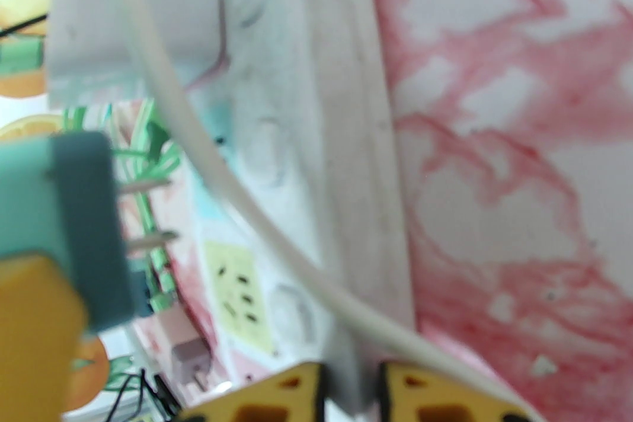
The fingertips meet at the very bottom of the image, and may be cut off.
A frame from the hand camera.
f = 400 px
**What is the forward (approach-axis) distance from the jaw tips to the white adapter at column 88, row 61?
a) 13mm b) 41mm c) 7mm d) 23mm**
d

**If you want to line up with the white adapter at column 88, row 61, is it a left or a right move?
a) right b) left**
b

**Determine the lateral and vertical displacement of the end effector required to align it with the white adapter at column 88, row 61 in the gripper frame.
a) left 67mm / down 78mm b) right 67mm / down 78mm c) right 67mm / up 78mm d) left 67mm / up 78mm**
d

